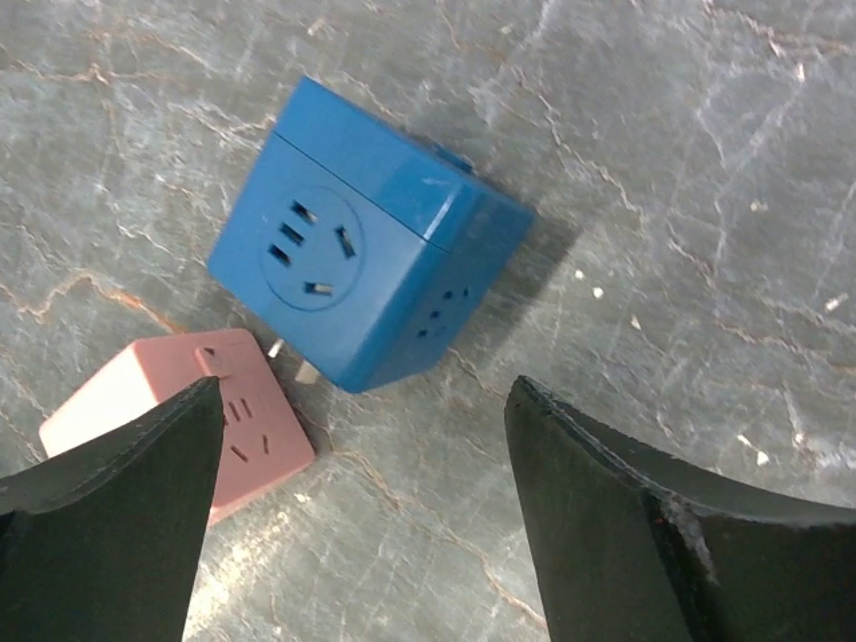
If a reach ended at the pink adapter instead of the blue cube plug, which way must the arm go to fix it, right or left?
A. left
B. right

B.

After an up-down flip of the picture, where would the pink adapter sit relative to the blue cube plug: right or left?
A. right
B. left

B.

